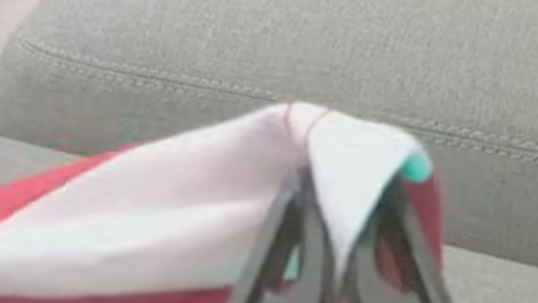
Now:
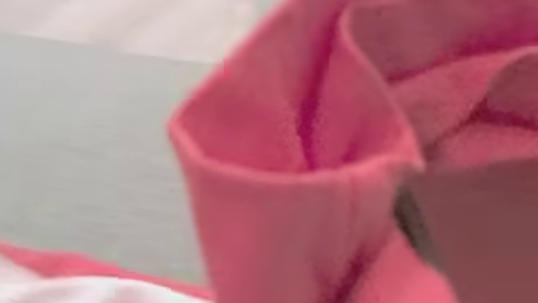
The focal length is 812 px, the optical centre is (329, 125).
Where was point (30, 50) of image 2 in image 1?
out of view
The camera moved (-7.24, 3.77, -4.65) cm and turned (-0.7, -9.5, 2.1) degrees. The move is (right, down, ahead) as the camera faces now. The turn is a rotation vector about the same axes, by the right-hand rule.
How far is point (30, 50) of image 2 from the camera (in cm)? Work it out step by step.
In image 1: out of view, so can't triangulate
Depth by eye ≈ 45.2 cm
